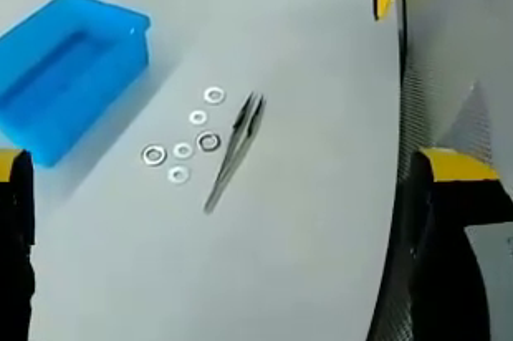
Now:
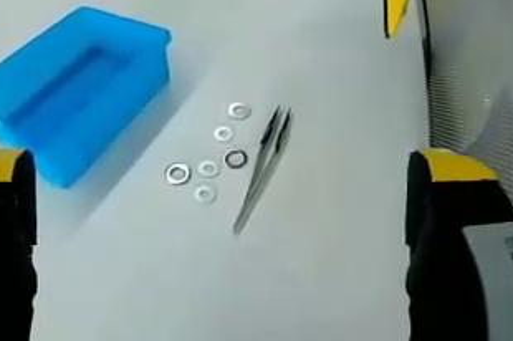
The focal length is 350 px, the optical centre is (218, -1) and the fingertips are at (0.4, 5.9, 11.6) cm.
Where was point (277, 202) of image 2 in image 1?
[247, 186]
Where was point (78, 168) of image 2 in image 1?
[61, 147]
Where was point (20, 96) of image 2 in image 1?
[7, 79]
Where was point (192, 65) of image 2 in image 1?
[171, 49]
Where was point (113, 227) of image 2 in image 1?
[93, 205]
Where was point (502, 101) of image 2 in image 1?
[474, 97]
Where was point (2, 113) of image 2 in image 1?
out of view
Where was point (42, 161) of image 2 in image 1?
[29, 143]
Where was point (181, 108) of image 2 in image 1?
[158, 91]
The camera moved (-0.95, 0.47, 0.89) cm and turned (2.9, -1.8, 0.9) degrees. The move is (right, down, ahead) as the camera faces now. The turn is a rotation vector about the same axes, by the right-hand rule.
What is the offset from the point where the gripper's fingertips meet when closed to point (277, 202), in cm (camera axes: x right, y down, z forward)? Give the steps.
Same point in image 1: (247, 186)
Lens distortion: too large to triangulate
Depth ≈ 21.1 cm
Right of the camera ≈ 4.1 cm
Down from the camera ≈ 14.1 cm
From the fingertips = (right, down, depth) - fingertips = (4.1, 14.1, 21.1) - (0.4, 5.9, 11.6) = (3.7, 8.2, 9.5) cm
Would the fingertips close on that exact spot? no
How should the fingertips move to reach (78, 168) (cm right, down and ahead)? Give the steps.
Same point in image 1: (61, 147)
Lens distortion: too large to triangulate
Depth ≈ 22.7 cm
Right of the camera ≈ -10.6 cm
Down from the camera ≈ 12.7 cm
From the fingertips = (right, down, depth) - fingertips = (-10.6, 12.7, 22.7) - (0.4, 5.9, 11.6) = (-11.0, 6.8, 11.1) cm
Would the fingertips close on that exact spot? no
